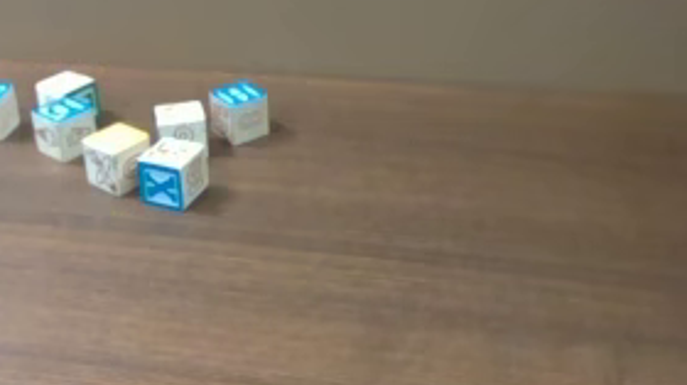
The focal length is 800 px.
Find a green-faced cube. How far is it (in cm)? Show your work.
Location: (65, 118)
Endpoints: (65, 96), (65, 160)
Span in pixels = 160 - 96 = 64 px
True span: about 4.2 cm
Distance from the camera = focal length * true span / span in pixels = 800 * 4.2 / 64 = 52.5 cm
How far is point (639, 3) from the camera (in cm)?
58.3
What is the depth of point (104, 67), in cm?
66.0
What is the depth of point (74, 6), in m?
0.648
